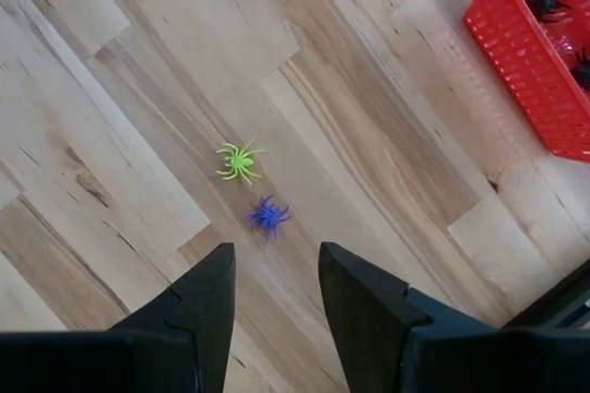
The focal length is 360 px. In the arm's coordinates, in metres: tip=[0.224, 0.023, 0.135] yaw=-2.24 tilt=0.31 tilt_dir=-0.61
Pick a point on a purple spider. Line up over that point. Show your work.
Purple spider: at (268, 214)
Where the gripper would land: (267, 213)
Gap right in the picture ≈ 0.000 m
Gap up in the picture ≈ -0.001 m
Picture right, in the arm's axes = (cos(yaw), sin(yaw)) = (cos(-2.24), sin(-2.24)) = (-0.620, -0.784)
Picture up, in the arm's axes = (-sin(yaw), cos(yaw)) = (0.784, -0.620)
Move = gap right × picture right + gap up × picture up = 0.000 × (-0.620, -0.784) + (-0.001) × (0.784, -0.620) = (-0.001, 0.001) m
Goal = tip + move = (0.224, 0.023) + (-0.001, 0.001) = (0.223, 0.024) m
Distance to move = √((-0.001)² + 0.001²) = 0.001 m
Lined up before the move (within 0.02 m)? 0.001 < 0.02, so yes
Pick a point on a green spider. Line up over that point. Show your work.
Green spider: at (238, 162)
Where the gripper would land: (267, 213)
Gap right in the picture ≈ -0.021 m
Gap up in the picture ≈ 0.037 m
Picture right, in the arm's axes = (cos(yaw), sin(yaw)) = (cos(-2.24), sin(-2.24)) = (-0.620, -0.784)
Picture up, in the arm's axes = (-sin(yaw), cos(yaw)) = (0.784, -0.620)
Move = gap right × picture right + gap up × picture up = -0.021 × (-0.620, -0.784) + 0.037 × (0.784, -0.620) = (0.042, -0.006) m
Goal = tip + move = (0.224, 0.023) + (0.042, -0.006) = (0.266, 0.017) m
Distance to move = √(0.042² + (-0.006)²) = 0.042 m
Lined up before the move (within 0.02 m)? 0.042 ≥ 0.02, so no
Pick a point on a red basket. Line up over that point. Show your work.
Red basket: at (528, 47)
Where the gripper would land: (267, 213)
Gap right in the picture ≈ 0.157 m
Gap up in the picture ≈ 0.106 m
Picture right, in the arm's axes = (cos(yaw), sin(yaw)) = (cos(-2.24), sin(-2.24)) = (-0.620, -0.784)
Picture up, in the arm's axes = (-sin(yaw), cos(yaw)) = (0.784, -0.620)
Move = gap right × picture right + gap up × picture up = 0.157 × (-0.620, -0.784) + 0.106 × (0.784, -0.620) = (-0.014, -0.189) m
Goal = tip + move = (0.224, 0.023) + (-0.014, -0.189) = (0.210, -0.166) m
Distance to move = √((-0.014)² + (-0.189)²) = 0.190 m
Lined up before the move (within 0.02 m)? 0.190 ≥ 0.02, so no
